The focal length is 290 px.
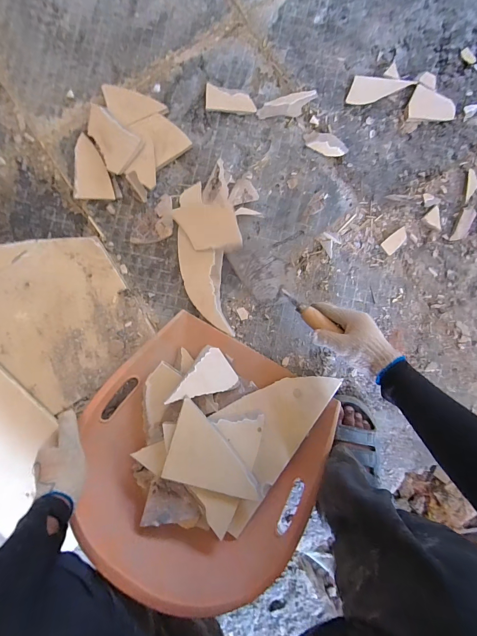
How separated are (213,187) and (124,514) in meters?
0.63

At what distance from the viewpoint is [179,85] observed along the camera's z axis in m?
0.61

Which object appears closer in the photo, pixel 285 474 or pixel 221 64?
pixel 285 474

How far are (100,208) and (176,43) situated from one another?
38.2 cm

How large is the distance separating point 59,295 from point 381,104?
0.77 meters

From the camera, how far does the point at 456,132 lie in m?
0.60

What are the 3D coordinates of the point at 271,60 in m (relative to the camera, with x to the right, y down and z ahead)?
(0.069, -0.537, 0.610)

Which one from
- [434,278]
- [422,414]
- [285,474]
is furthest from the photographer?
[434,278]

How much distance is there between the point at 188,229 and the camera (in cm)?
58.1

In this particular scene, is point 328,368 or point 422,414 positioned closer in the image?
point 422,414

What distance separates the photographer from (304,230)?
0.60 metres

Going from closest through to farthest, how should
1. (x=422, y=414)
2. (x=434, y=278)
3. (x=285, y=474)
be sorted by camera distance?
(x=422, y=414)
(x=285, y=474)
(x=434, y=278)

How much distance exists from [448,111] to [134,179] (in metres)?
0.65

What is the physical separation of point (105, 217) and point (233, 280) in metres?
0.29

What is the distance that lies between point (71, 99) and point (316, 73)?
51.6cm

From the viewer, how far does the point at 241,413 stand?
1.772 feet

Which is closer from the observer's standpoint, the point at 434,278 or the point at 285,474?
the point at 285,474

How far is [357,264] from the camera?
0.60m

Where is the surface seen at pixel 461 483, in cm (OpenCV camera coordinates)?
(28.2, 20.9, 37.0)

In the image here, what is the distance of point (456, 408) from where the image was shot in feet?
1.33

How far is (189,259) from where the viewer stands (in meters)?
0.58

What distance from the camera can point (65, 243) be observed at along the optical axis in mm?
590

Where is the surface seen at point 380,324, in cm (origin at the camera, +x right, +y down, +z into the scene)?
(29.3, 1.4, 60.6)
